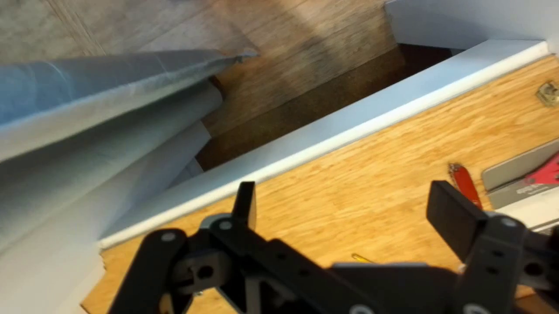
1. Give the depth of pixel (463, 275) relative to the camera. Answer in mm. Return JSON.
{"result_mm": 82}
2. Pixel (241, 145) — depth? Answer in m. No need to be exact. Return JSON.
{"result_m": 1.24}
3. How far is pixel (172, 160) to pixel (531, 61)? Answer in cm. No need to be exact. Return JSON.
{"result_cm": 75}
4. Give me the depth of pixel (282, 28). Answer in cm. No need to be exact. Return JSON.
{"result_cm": 108}
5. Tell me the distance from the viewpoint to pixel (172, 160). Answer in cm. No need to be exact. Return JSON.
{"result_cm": 83}
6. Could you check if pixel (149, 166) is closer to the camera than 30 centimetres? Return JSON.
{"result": false}
